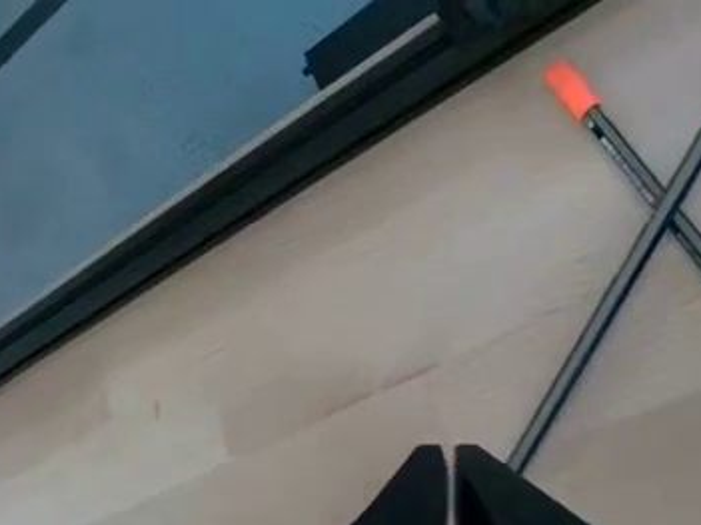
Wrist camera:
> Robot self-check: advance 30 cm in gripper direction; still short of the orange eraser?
nope
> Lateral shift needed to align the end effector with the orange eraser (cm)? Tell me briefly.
About 5.6 cm to the right, I think.
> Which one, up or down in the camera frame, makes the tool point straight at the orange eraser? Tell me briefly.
Move the hand up.
